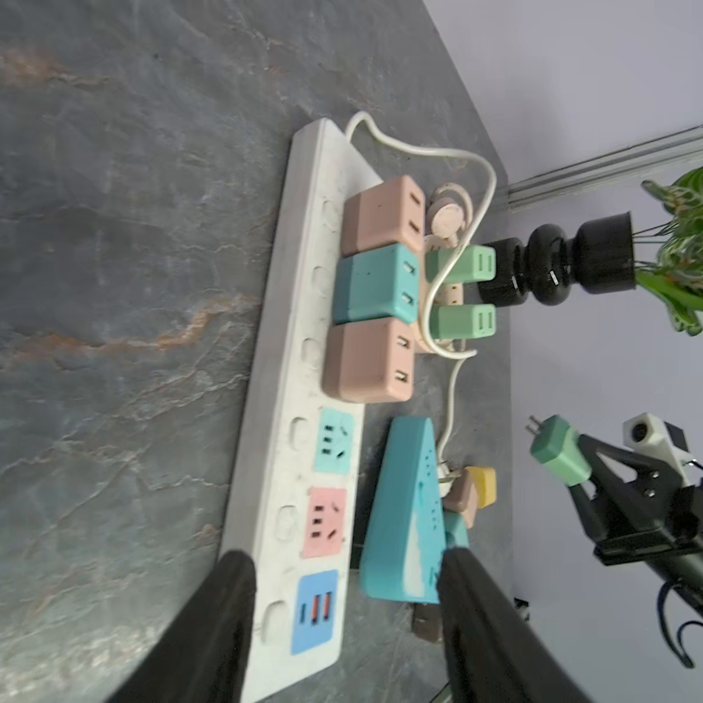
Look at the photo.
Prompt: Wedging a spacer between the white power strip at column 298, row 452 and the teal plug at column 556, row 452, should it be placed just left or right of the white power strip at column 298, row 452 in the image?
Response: Right

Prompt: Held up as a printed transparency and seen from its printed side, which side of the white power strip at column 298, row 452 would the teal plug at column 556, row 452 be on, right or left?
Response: Right

